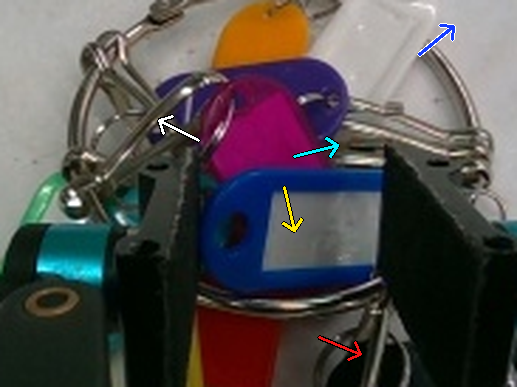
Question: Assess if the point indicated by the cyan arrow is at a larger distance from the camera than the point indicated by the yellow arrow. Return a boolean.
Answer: True

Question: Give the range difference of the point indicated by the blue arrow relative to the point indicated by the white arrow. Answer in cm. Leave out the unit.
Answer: 5.1

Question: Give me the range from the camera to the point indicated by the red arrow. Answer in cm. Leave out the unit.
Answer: 10.8

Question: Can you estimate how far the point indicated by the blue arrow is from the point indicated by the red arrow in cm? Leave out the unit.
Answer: 8.8

